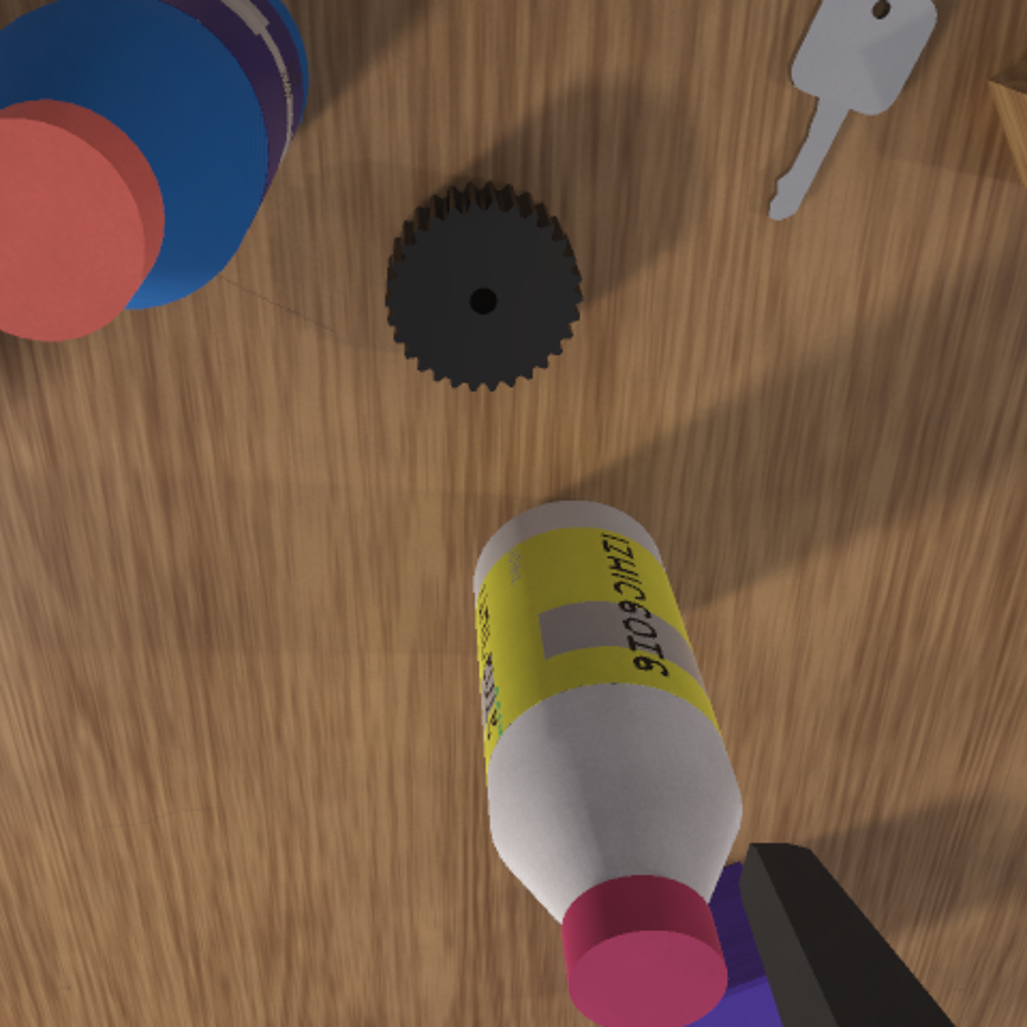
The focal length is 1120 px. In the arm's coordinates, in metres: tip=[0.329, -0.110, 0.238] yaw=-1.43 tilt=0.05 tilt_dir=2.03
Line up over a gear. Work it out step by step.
Gear: pixel (471, 259)
Going straight down, the gripper lands at: (354, 256)
Offset right in the picture ≈ 0.028 m
Offset up in the picture ≈ 0.007 m
Picture right, in the arm's axes = (cos(yaw), sin(yaw)) = (cos(-1.43), sin(-1.43)) = (0.140, -0.990)
Picture up, in the arm's axes = (-sin(yaw), cos(yaw)) = (0.990, 0.140)
Move = offset right × picture right + offset up × picture up = 0.028 × (0.140, -0.990) + 0.007 × (0.990, 0.140) = (0.011, -0.027) m
Goal = tip + move = (0.329, -0.110) + (0.011, -0.027) = (0.340, -0.137) m
Length of the move = √(0.011² + (-0.027)²) = 0.029 m
Lined up to begin with (within 0.02 m)? 0.029 ≥ 0.02, so no
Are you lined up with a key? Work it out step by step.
Key: pixel (848, 75)
Going straight down, the gripper lands at: (354, 256)
Offset right in the picture ≈ 0.112 m
Offset up in the picture ≈ 0.049 m
Picture right, in the arm's axes = (cos(yaw), sin(yaw)) = (cos(-1.43), sin(-1.43)) = (0.140, -0.990)
Picture up, in the arm's axes = (-sin(yaw), cos(yaw)) = (0.990, 0.140)
Move = offset right × picture right + offset up × picture up = 0.112 × (0.140, -0.990) + 0.049 × (0.990, 0.140) = (0.064, -0.104) m
Goal = tip + move = (0.329, -0.110) + (0.064, -0.104) = (0.393, -0.214) m
Length of the move = √(0.064² + (-0.104)²) = 0.122 m
Lined up (within 0.02 m)? 0.122 ≥ 0.02, so no
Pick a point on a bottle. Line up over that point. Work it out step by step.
Bottle: pixel (110, 157)
Going straight down, the gripper lands at: (354, 256)
Offset right in the picture ≈ -0.026 m
Offset up in the picture ≈ 0.052 m
Picture right, in the arm's axes = (cos(yaw), sin(yaw)) = (cos(-1.43), sin(-1.43)) = (0.140, -0.990)
Picture up, in the arm's axes = (-sin(yaw), cos(yaw)) = (0.990, 0.140)
Move = offset right × picture right + offset up × picture up = -0.026 × (0.140, -0.990) + 0.052 × (0.990, 0.140) = (0.048, 0.033) m
Goal = tip + move = (0.329, -0.110) + (0.048, 0.033) = (0.377, -0.077) m
Length of the move = √(0.048² + 0.033²) = 0.058 m
Lined up to begin with (within 0.02 m)? 0.058 ≥ 0.02, so no
